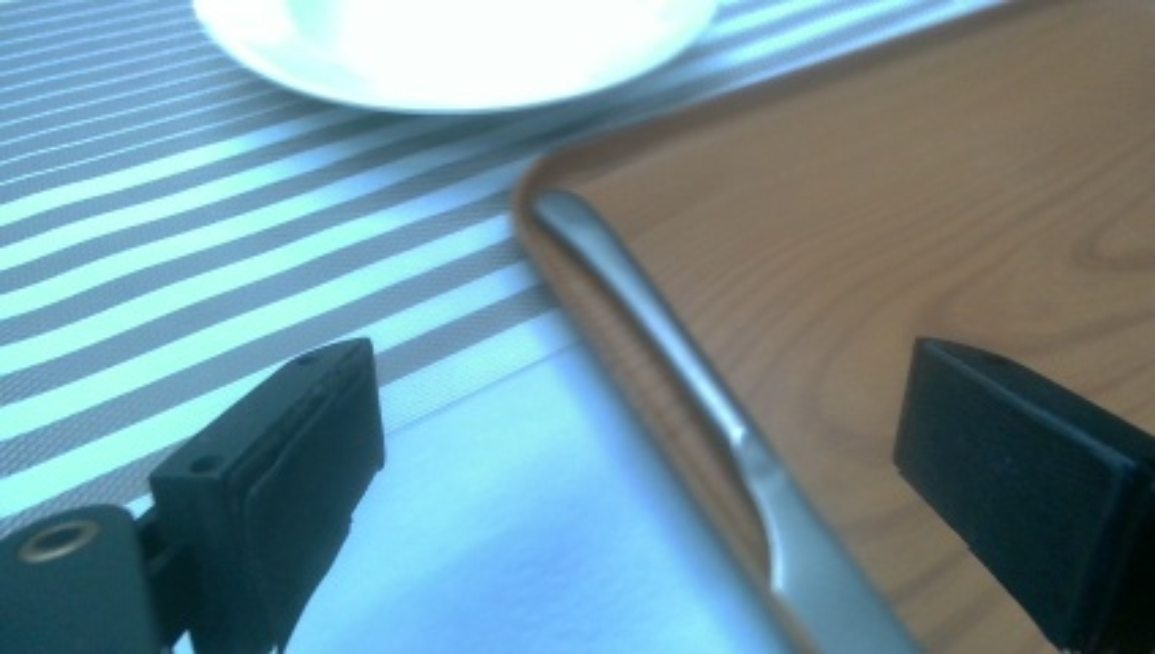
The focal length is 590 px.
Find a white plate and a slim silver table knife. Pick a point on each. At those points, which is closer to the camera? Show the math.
White plate: pixel (399, 55), depth ≈ 25.5 cm
Slim silver table knife: pixel (824, 592), depth ≈ 13.8 cm
Comparison: 13.8 < 25.5
Answer: slim silver table knife
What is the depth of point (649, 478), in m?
0.156
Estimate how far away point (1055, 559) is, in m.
0.068
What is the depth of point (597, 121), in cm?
24.0
